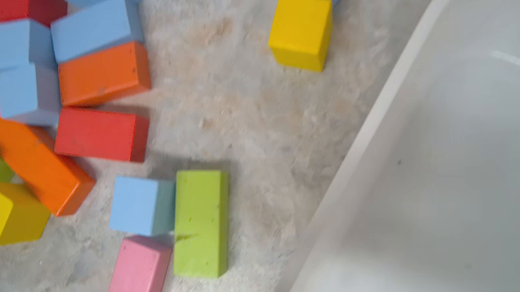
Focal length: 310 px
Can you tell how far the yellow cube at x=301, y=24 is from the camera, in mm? 180 mm.
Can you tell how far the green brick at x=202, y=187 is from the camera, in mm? 197 mm.
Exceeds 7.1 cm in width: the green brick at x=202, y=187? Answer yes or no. no
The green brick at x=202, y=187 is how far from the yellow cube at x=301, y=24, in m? approx 0.109 m
